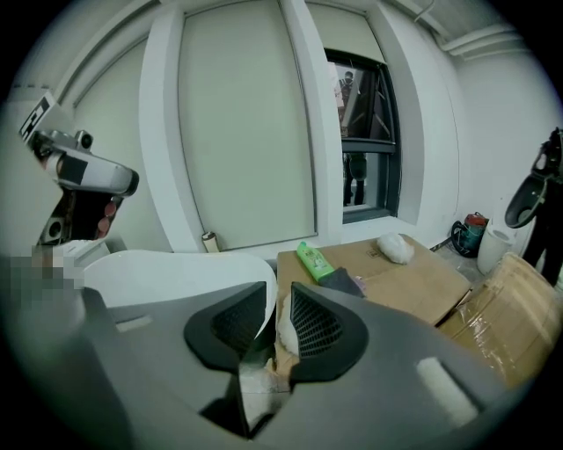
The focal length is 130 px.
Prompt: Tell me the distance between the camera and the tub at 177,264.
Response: 72.1 cm

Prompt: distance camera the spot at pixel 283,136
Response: 71.4 cm

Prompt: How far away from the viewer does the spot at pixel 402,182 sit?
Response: 91.9 cm

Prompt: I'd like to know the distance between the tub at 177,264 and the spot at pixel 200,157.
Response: 70.0 cm

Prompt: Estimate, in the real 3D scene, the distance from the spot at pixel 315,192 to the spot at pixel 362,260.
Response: 50.4 cm

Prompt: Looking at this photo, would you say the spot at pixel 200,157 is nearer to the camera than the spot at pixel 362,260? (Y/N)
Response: N

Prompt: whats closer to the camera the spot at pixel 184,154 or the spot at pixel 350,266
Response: The spot at pixel 350,266

